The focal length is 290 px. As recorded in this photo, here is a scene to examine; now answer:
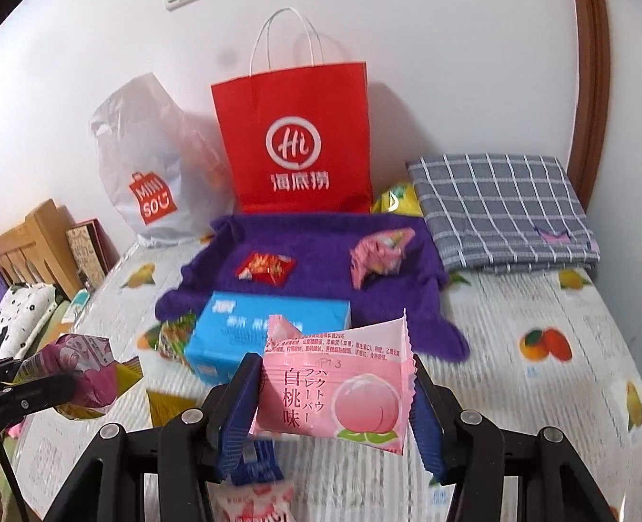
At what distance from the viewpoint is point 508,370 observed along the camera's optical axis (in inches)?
9.94

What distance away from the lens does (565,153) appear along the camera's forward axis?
1.418ft

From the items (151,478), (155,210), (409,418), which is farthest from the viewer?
(155,210)

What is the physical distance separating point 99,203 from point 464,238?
0.905 metres

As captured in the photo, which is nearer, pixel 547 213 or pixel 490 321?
pixel 490 321

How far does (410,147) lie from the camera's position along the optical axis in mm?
505

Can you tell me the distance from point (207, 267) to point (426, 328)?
31.7cm

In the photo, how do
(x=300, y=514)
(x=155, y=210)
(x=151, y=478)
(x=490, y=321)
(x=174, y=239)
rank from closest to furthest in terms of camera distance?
1. (x=300, y=514)
2. (x=151, y=478)
3. (x=490, y=321)
4. (x=155, y=210)
5. (x=174, y=239)

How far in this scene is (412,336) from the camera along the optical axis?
0.948 ft

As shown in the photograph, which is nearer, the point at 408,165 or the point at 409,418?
the point at 409,418

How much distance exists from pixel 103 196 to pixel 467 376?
0.912m

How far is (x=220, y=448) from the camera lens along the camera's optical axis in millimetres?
64

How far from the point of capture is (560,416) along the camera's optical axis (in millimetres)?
193

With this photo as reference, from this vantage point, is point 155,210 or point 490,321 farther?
point 155,210

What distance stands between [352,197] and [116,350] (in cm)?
43.1

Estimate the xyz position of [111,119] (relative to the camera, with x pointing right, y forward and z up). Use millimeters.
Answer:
(-324, 331, 227)

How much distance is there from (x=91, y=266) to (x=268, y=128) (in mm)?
752

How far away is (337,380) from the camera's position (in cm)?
9.5

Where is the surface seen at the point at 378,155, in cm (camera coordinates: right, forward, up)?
(10.6, 52.3, 19.9)

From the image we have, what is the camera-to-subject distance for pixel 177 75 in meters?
0.456

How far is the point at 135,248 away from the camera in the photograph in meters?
0.546

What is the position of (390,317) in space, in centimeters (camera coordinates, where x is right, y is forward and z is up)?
(7.2, 29.3, -5.7)

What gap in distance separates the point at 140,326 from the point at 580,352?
598 mm
